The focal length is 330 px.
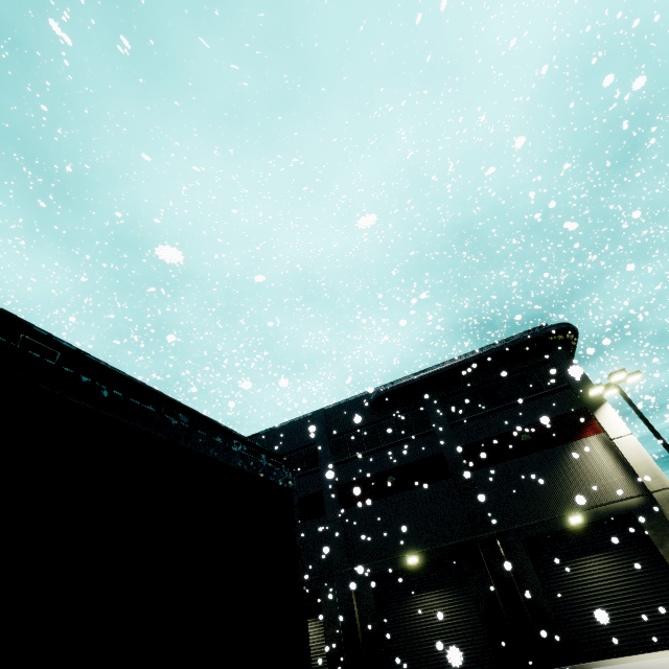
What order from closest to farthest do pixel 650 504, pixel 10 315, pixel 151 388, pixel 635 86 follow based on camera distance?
pixel 10 315 → pixel 151 388 → pixel 635 86 → pixel 650 504

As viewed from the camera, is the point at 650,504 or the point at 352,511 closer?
the point at 650,504

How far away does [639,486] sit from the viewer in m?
15.6

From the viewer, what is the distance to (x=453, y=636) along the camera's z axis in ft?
51.4

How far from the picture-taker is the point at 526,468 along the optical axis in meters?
17.8

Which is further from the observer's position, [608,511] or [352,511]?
[352,511]

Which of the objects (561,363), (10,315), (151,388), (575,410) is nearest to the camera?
(10,315)

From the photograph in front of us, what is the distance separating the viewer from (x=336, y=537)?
772 inches

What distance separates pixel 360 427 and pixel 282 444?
243 inches

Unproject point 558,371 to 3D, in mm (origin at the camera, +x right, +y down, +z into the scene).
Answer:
(13249, 2193, 19766)

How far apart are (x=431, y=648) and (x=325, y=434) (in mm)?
12203

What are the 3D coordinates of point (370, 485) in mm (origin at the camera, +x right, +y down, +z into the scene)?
(2225, 9321, 20641)

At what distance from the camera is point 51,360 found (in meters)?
1.33

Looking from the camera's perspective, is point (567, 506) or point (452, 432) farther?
point (452, 432)

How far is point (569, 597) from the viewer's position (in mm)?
14781

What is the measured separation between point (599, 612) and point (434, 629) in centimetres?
1583

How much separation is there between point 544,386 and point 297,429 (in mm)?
16578

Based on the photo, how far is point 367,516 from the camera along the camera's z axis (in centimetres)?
1972

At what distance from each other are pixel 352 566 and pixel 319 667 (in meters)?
4.74

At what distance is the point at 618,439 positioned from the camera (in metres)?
16.7

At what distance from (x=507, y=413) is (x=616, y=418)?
196 inches

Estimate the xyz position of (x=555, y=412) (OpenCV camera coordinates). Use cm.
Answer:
(1231, 434, 1862)

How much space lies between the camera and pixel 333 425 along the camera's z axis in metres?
24.0
